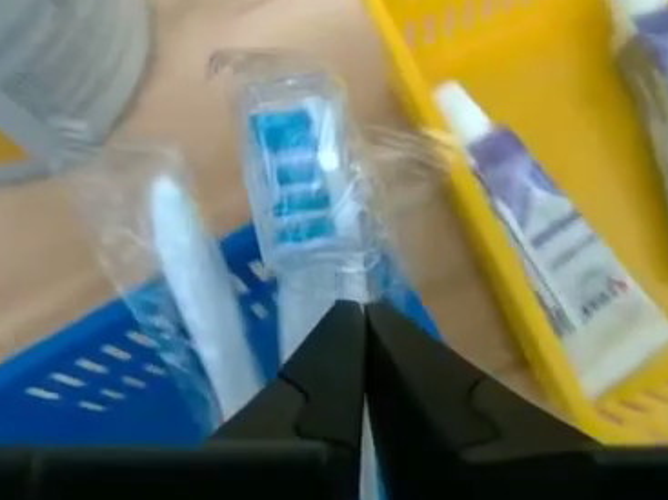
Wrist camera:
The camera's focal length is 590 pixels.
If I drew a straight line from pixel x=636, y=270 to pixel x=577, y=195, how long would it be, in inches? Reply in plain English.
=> Around 1.1 inches, point to point.
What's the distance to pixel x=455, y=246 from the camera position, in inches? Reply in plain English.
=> Estimated at 7.5 inches.
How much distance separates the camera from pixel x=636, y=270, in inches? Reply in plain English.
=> About 7.3 inches from the camera.
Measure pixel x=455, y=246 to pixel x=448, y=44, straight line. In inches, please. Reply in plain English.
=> I'd say 2.7 inches.
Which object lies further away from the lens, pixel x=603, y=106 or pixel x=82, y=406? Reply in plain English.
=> I think pixel x=603, y=106.
